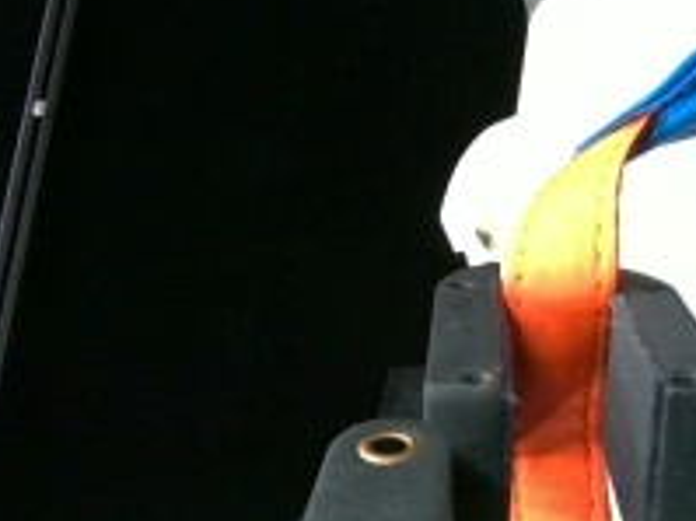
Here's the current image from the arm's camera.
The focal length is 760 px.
How far away does the surface at 47,466 sit from the point where this was shot? Tell me briefly. The camera is 1.22 metres from the surface at 47,466.
The surface at 12,354 — depth? Tell me briefly. About 1.21 metres.
Along the viewing direction, how far away is the surface at 473,117? Tell me briefly. Somewhere near 1.56 metres.
What depth does the camera see the surface at 99,159 at? Tell me briefly. I'd say 1.28 metres.
In this picture, how far from the camera is the surface at 285,29? Tell me briefly. I'd say 1.41 metres.
Tell me how far into the scene the surface at 267,239 sits, measured from the camera. Tell me briefly. Roughly 1.37 metres.
Distance from the surface at 99,159 to the surface at 473,117? Tell me briefly. About 0.71 metres apart.
